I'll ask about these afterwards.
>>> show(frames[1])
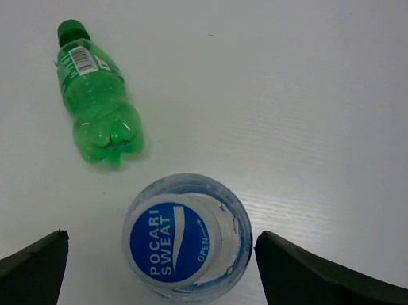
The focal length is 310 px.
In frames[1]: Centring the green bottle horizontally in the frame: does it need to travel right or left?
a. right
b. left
a. right

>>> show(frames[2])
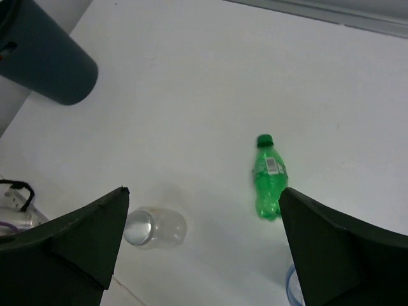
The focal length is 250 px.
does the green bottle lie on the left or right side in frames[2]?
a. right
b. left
a. right

